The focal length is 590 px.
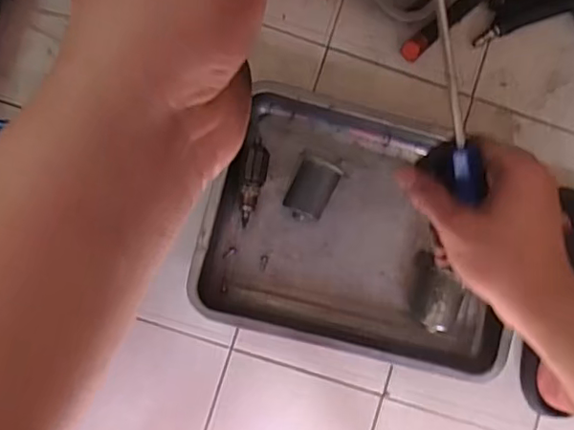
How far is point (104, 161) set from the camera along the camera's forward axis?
0.16 meters

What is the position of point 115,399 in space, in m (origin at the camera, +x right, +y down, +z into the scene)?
(-0.198, 0.214, 0.685)

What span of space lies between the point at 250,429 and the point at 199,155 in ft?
2.06

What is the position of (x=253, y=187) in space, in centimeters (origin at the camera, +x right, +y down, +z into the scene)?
(-4.0, -3.3, 72.2)

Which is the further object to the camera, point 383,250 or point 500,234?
point 383,250

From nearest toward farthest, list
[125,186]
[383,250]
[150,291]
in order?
[125,186]
[150,291]
[383,250]

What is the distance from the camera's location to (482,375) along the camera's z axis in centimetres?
74.8

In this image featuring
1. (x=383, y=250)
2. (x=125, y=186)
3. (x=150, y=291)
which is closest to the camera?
(x=125, y=186)

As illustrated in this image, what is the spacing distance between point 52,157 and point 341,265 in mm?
625

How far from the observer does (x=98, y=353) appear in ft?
0.57

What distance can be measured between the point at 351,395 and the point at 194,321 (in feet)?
0.72

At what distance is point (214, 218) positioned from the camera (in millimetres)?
702

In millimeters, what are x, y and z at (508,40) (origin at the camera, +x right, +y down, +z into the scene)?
(291, -230, 781)

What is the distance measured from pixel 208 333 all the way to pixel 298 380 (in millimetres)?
131

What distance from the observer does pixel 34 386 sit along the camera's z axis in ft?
0.54

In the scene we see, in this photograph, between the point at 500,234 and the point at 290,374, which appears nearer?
the point at 500,234

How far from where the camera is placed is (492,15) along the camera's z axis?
777 mm

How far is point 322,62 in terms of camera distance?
30.33 inches

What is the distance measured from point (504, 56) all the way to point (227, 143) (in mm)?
692

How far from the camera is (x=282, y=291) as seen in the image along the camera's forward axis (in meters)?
0.75

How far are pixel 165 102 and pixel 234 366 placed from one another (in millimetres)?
617

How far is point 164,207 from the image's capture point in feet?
0.57
